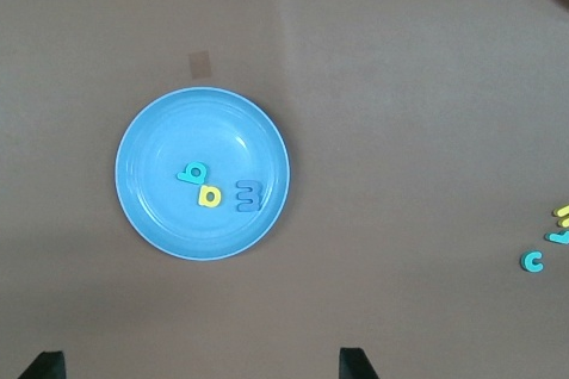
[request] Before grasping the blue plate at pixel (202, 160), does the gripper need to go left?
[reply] Yes
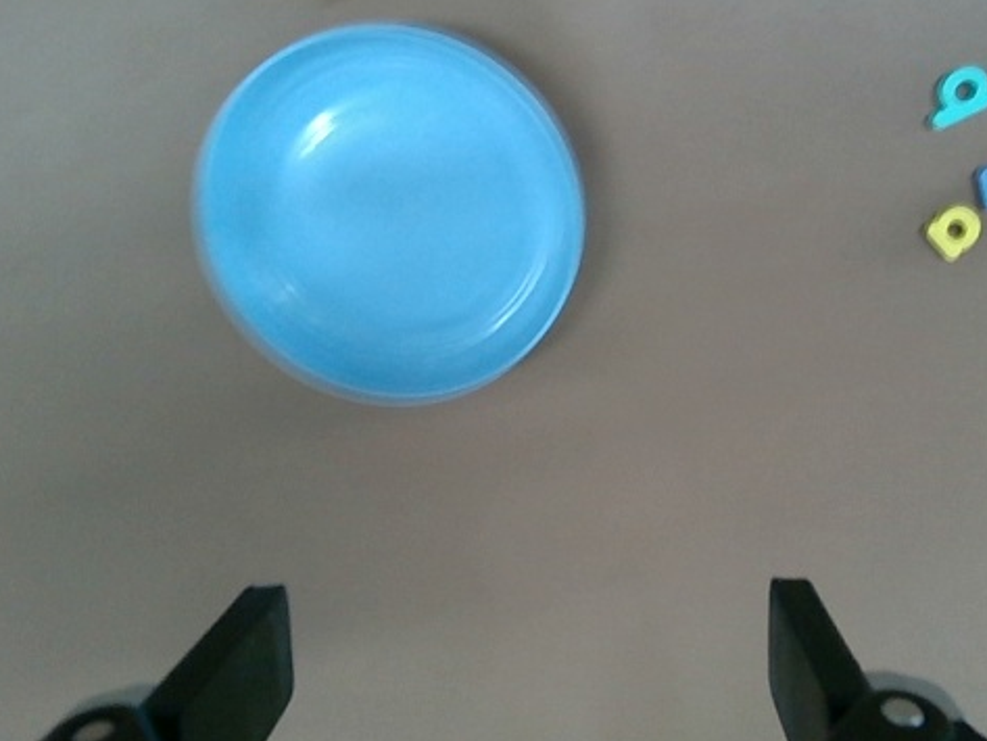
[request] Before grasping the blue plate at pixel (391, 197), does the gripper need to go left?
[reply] Yes
